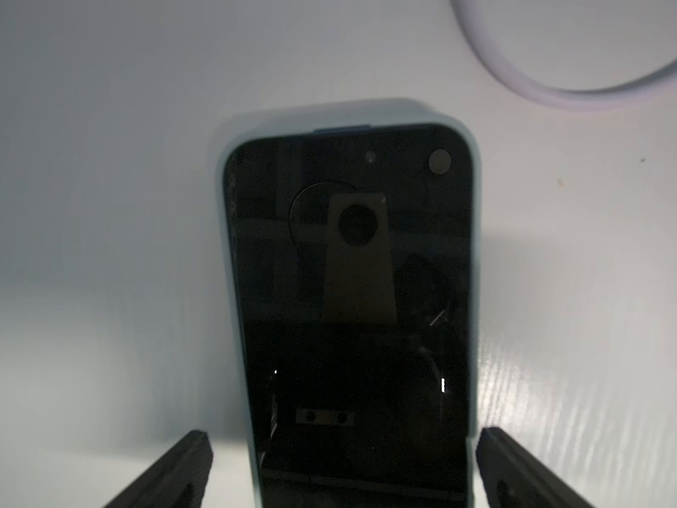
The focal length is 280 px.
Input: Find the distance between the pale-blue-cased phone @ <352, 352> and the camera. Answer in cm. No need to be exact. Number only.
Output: 9
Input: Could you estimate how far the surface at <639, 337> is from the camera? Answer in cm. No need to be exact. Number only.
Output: 9
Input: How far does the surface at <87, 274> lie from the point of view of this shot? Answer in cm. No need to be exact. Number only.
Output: 10
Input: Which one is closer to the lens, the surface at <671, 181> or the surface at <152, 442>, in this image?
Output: surface at <671, 181>
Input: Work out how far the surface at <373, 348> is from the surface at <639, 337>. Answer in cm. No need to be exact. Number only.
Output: 8
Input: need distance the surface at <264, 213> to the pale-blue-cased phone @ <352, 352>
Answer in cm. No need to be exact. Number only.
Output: 5
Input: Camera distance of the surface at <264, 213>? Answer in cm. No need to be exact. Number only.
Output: 8
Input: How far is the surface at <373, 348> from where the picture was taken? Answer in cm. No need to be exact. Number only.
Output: 9
